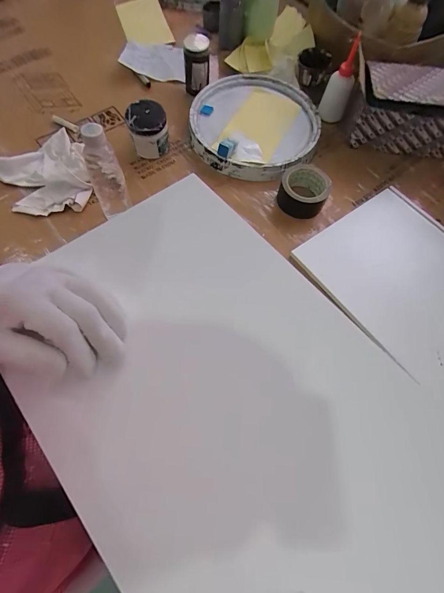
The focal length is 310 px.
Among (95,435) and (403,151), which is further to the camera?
(403,151)

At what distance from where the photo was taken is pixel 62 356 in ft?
0.825

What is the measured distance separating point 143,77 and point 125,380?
780mm

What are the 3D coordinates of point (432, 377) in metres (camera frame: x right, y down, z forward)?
(0.325, 0.124, 0.472)

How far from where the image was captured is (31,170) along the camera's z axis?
0.612 meters

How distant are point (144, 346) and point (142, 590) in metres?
0.178

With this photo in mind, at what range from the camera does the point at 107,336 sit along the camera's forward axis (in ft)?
0.901

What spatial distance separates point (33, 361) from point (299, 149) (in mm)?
635

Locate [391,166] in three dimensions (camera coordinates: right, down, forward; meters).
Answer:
(0.382, -0.292, 0.690)

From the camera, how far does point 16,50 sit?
2.605ft

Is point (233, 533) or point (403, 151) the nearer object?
point (233, 533)

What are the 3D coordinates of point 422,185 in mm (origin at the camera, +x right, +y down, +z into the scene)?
(437, -241, 666)

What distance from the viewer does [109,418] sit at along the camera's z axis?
0.885ft

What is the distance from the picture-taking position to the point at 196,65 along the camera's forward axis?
661 mm

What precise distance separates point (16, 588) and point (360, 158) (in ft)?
2.902

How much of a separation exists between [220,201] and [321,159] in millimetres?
444

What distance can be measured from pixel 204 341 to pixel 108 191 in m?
0.354

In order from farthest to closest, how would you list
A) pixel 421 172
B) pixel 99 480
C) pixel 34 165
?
pixel 421 172, pixel 34 165, pixel 99 480

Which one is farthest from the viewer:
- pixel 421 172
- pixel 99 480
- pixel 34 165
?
pixel 421 172

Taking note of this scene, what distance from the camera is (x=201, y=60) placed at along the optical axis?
25.77 inches

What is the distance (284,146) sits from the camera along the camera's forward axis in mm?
657

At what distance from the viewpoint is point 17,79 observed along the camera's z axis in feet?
2.442

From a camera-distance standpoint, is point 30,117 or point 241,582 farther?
point 30,117
